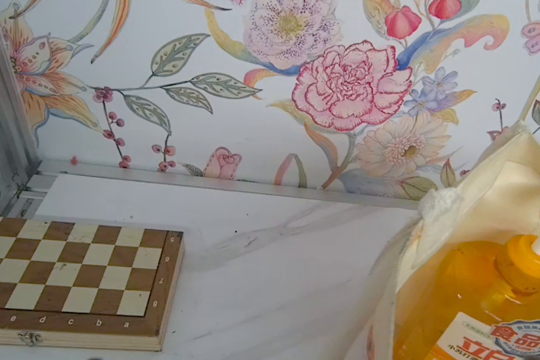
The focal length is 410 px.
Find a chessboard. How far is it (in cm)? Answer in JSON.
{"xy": [17, 282], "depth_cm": 41.1}
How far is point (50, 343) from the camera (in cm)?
39.8
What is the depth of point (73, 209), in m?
0.522
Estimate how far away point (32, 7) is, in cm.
46.6
